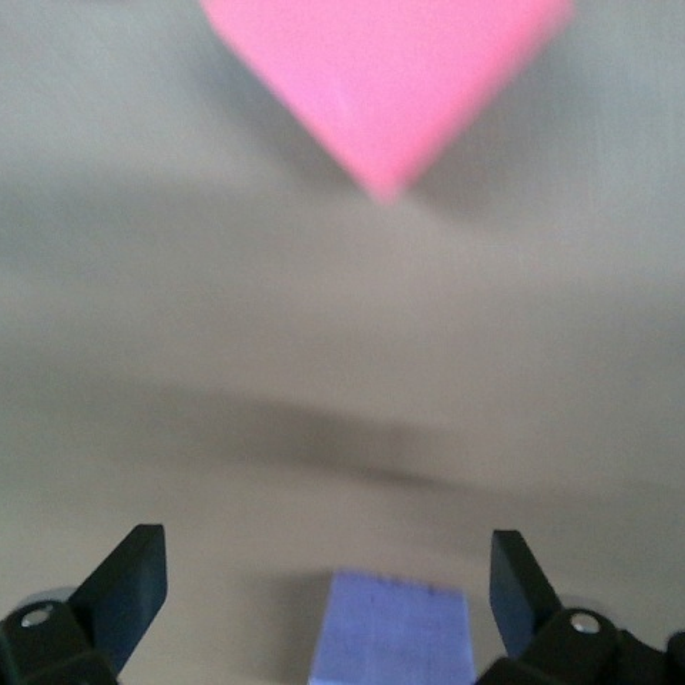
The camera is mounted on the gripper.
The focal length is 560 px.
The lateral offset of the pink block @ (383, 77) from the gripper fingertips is 1.5 cm to the right.
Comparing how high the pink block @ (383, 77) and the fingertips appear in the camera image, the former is higher.
